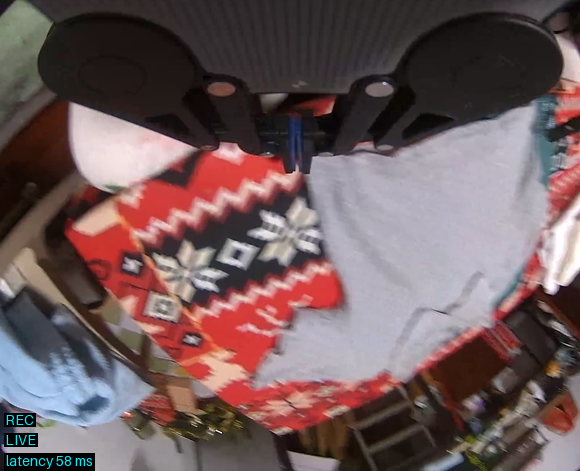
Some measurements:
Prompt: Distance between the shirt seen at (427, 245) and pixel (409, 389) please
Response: 173.0 centimetres

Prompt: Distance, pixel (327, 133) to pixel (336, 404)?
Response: 52.6 centimetres

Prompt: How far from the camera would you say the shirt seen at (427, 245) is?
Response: 28.2 centimetres

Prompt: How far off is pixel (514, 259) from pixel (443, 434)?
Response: 150.4 centimetres

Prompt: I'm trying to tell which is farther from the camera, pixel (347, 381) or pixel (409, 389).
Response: pixel (409, 389)

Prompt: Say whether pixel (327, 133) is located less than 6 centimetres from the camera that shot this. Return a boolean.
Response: false

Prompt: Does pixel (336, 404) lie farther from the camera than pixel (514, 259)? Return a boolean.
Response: true

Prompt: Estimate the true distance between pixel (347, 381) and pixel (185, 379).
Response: 98.0 centimetres

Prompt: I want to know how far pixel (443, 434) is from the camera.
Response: 113.5 centimetres

